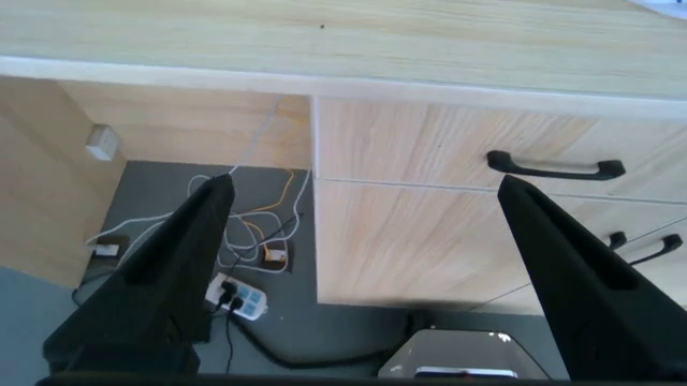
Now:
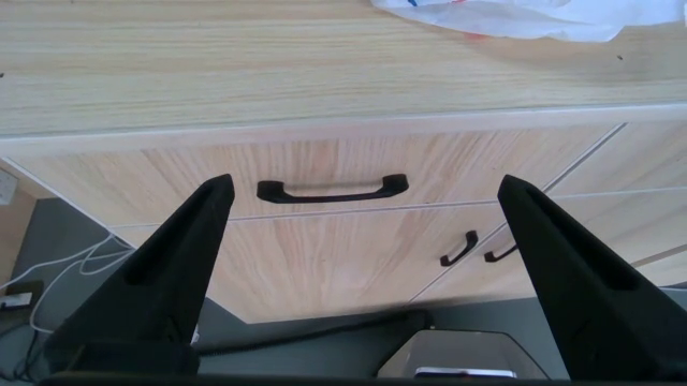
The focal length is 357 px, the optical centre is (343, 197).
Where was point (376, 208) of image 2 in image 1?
[560, 193]
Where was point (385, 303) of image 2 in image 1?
[459, 302]
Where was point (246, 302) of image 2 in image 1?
[343, 279]
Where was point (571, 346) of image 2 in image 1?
on the gripper
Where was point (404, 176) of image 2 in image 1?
[620, 163]
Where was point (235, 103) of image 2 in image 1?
[523, 72]
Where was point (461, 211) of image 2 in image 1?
[630, 209]
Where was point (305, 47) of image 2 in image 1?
[572, 30]
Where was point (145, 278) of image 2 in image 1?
on the gripper
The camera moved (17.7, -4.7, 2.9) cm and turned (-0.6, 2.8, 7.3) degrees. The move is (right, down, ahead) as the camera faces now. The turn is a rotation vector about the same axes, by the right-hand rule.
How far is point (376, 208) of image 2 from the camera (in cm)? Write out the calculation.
In image 1: (560, 193)
Lens distortion: small
Corrected for the turn = (560, 193) rotated by (0.6, -2.8, -7.3) degrees = (535, 164)
Parallax in x = 535 - 376 = 159 px
Pixels from centre = 535 - 343 = 192 px
Depth = (focal length * move right - pixels from centre * move ahead) / parallax = (357 * 17.7 - 192 * 2.9) / 159 = (6318.9 - 556.8) / 159 = 5762.1 / 159 = 36.2 cm
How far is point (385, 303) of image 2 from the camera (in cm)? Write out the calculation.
In image 1: (459, 302)
Lens distortion: small
Corrected for the turn = (459, 302) rotated by (0.6, -2.8, -7.3) degrees = (452, 282)
Parallax in x = 452 - 385 = 67 px
Pixels from centre = 452 - 343 = 109 px
Depth = (focal length * move right - pixels from centre * move ahead) / parallax = (357 * 17.7 - 109 * 2.9) / 67 = (6318.9 - 316.1) / 67 = 6002.8 / 67 = 89.6 cm
